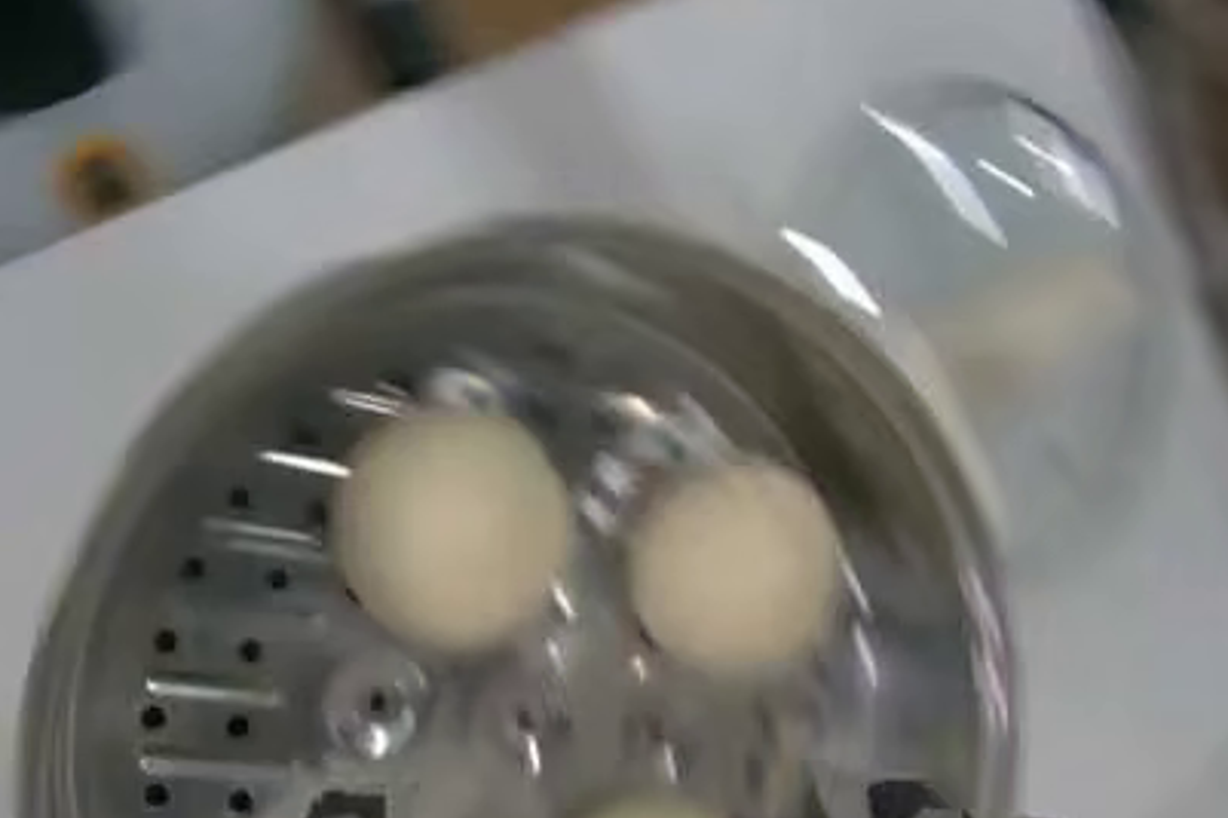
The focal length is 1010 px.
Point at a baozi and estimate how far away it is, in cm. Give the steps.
Location: (454, 522)
Edge pixels: (407, 635), (497, 411)
Size in the image = sqrt((497 - 407)^2 + (635 - 411)^2) = 241 px
True size: about 7.3 cm
Depth = focal length * true size / size in the image = 1010 * 7.3 / 241 = 30.6 cm
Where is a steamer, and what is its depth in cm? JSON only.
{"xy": [90, 638], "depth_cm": 28.0}
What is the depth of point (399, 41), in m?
1.193
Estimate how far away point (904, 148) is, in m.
0.571
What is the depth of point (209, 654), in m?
0.302
